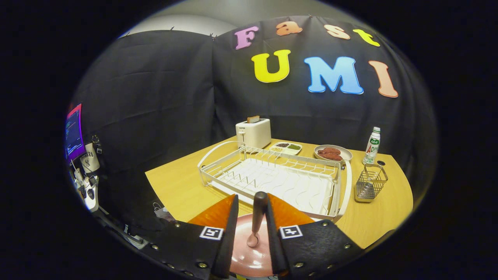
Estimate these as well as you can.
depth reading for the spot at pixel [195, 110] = 102.4 cm
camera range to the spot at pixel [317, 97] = 68.1 cm
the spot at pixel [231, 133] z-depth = 116.0 cm
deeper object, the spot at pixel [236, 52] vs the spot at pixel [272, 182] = the spot at pixel [236, 52]
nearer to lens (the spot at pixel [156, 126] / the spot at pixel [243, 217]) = the spot at pixel [243, 217]
